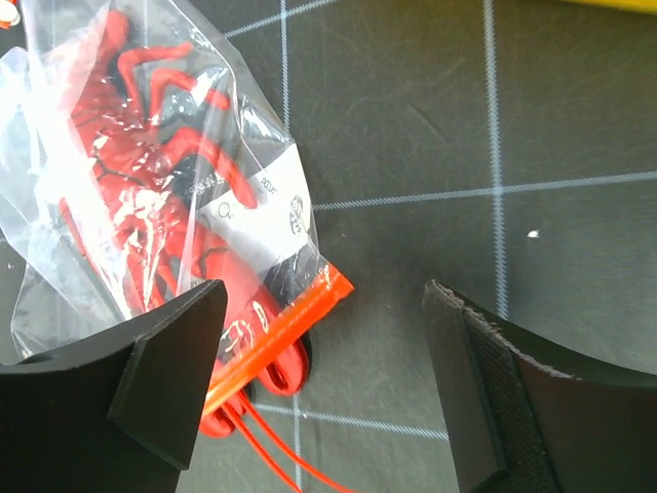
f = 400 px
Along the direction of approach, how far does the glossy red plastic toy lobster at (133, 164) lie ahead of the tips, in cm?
9.2 cm
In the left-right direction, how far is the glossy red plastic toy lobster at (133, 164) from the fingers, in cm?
left 10.5 cm
